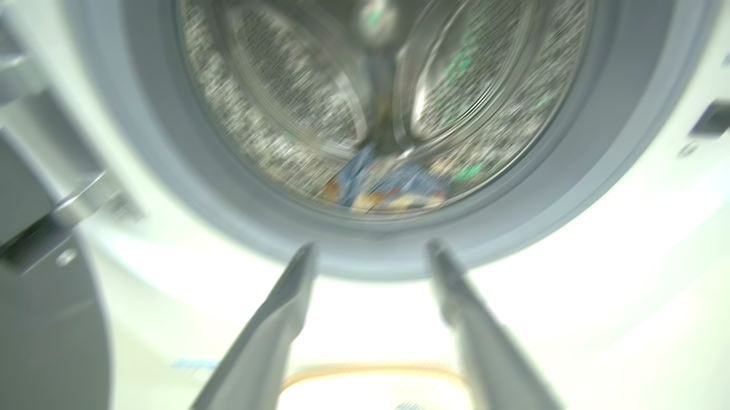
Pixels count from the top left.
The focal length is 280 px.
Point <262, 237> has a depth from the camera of 243 mm.
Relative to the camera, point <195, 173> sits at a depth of 202 mm.
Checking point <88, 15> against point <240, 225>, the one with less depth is point <88, 15>.
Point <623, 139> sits 177 mm from the camera.
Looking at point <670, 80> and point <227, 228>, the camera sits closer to point <670, 80>.
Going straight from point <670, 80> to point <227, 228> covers 313 mm.
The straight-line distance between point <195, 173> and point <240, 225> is 54 mm.
